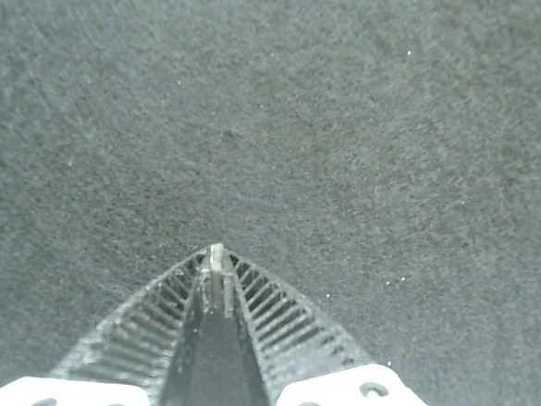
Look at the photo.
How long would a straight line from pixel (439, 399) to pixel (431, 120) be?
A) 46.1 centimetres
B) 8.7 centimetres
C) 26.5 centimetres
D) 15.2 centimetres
B) 8.7 centimetres

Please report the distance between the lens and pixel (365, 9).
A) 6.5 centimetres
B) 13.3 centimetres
B) 13.3 centimetres

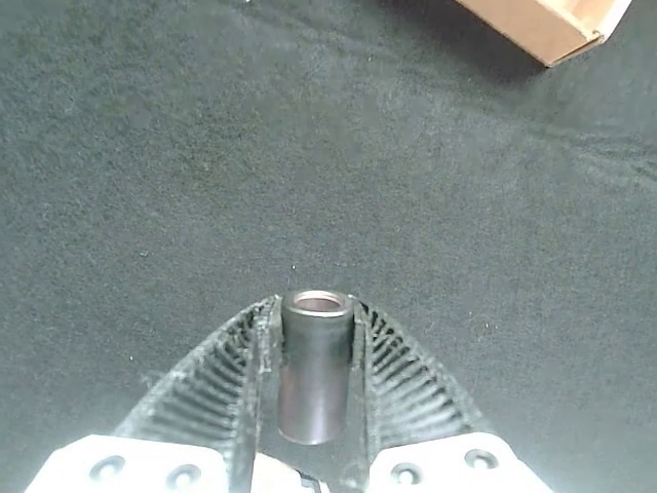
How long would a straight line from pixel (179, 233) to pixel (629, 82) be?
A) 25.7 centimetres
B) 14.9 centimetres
A) 25.7 centimetres

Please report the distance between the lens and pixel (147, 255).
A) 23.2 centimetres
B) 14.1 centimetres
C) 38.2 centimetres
A) 23.2 centimetres

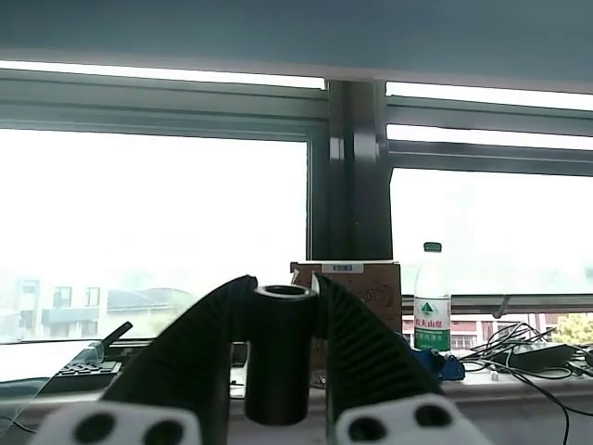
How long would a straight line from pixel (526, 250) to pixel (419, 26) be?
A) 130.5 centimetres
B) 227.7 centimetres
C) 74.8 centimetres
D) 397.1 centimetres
C) 74.8 centimetres

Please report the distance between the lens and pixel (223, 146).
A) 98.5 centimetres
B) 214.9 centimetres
A) 98.5 centimetres

